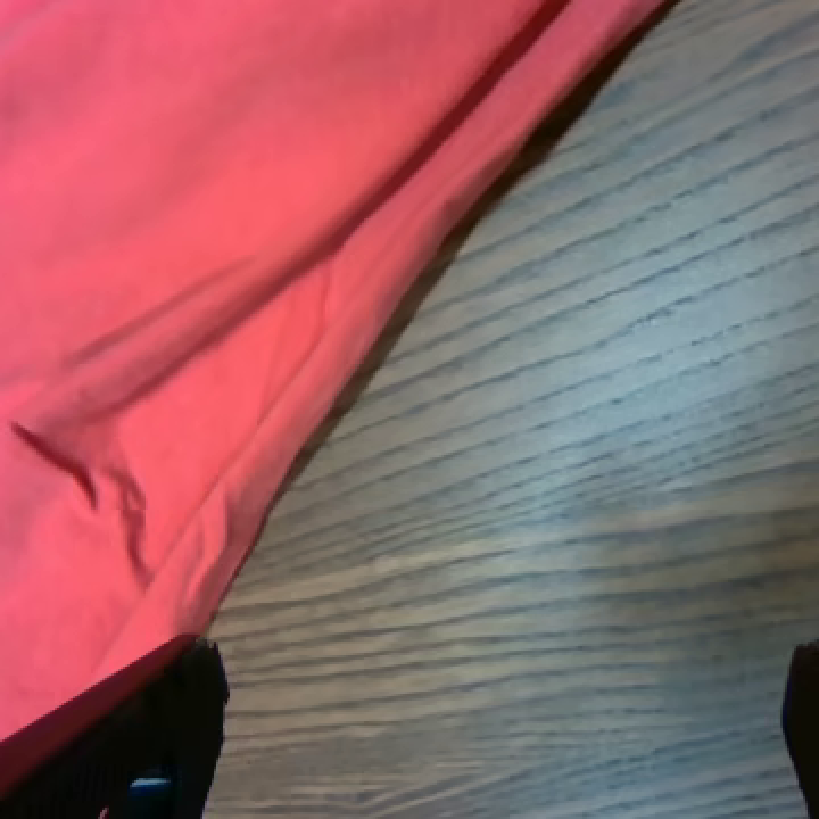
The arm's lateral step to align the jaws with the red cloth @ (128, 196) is 0.134 metres left.
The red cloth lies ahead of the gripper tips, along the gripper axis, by 0.195 metres.
